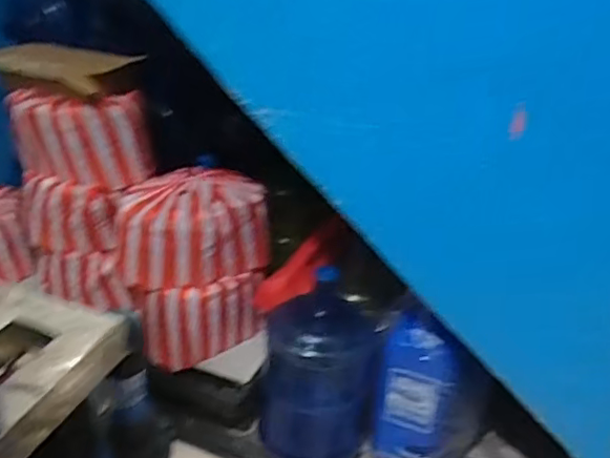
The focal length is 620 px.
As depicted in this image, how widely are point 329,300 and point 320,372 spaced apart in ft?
0.51

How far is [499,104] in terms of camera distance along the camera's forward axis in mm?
1031

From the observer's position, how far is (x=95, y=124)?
1.51 m

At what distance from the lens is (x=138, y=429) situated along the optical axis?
17.97 inches

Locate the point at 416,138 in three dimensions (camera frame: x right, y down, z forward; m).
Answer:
(0.192, -0.157, 1.093)

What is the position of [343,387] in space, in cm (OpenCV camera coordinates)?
(8.5, 34.8, 138.0)

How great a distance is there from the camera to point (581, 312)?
3.736 ft

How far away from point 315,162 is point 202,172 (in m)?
0.50

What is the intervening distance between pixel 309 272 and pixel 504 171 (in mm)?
652

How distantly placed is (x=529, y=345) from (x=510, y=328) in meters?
0.04

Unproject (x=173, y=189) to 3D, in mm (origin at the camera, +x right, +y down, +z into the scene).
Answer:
(-329, -98, 1547)

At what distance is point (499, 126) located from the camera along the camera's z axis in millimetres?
1041

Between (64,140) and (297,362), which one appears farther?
(64,140)

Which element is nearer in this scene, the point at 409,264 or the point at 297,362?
the point at 409,264

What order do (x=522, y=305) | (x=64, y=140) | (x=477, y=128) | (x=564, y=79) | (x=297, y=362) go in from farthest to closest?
(x=64, y=140)
(x=297, y=362)
(x=522, y=305)
(x=477, y=128)
(x=564, y=79)

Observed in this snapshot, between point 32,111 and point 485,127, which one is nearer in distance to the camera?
point 485,127

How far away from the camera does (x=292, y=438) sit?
1437 mm

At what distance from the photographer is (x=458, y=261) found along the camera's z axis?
47.35 inches

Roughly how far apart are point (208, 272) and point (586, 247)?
2.769 ft

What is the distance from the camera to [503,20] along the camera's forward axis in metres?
0.94

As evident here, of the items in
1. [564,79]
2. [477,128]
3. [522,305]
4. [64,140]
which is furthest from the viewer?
[64,140]

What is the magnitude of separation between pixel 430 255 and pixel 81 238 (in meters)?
0.94

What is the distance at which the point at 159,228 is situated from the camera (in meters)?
1.45
